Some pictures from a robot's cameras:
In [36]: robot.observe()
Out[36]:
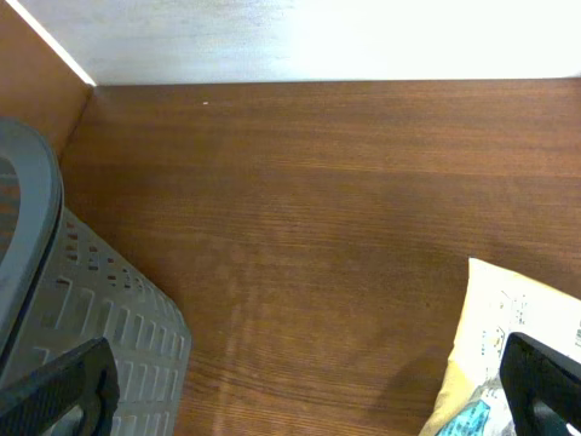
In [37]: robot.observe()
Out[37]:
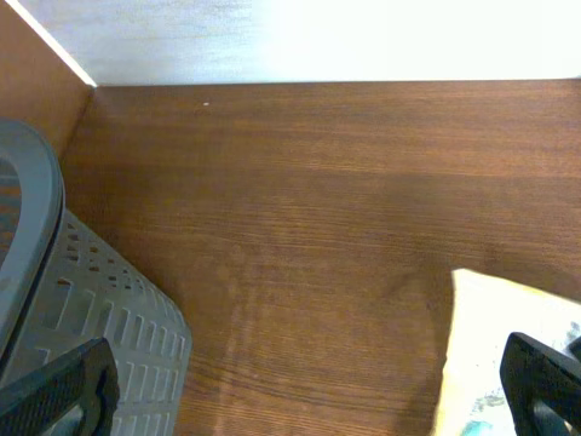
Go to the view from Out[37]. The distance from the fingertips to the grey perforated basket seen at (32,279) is 6 inches.
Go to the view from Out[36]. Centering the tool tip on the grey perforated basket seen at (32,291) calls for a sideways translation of 5 inches left.
